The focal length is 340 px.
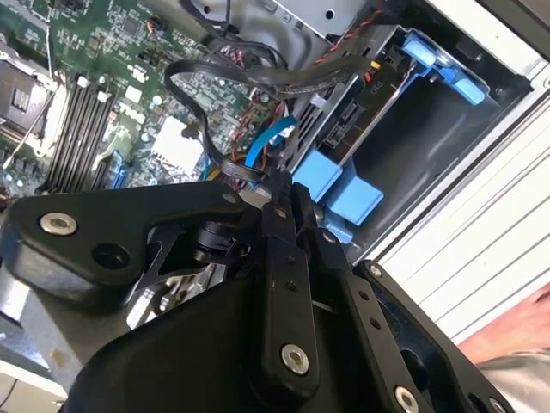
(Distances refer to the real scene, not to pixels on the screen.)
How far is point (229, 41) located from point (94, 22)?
0.410 ft

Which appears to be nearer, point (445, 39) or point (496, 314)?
point (445, 39)

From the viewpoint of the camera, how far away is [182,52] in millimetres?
303

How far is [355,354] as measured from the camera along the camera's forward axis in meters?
0.077

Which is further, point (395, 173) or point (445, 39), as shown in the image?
point (395, 173)

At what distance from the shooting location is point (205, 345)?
0.068m

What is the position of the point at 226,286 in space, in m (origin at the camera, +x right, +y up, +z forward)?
(-0.012, -0.020, 0.085)

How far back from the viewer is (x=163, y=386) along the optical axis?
0.057 meters

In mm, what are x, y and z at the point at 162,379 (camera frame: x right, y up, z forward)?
(-19, -30, 58)

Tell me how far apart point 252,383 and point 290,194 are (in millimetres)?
96

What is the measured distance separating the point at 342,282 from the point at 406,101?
237 mm

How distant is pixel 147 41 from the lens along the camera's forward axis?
303 mm

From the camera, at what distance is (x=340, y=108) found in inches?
7.55

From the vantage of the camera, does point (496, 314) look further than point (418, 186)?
Yes

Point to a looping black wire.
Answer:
(199, 120)

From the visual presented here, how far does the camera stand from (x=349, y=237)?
211 mm

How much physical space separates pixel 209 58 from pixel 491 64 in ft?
0.733

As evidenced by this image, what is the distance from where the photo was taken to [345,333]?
0.084m

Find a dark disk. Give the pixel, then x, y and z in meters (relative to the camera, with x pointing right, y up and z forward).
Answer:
[345, 116], at (0.040, 0.049, 0.188)
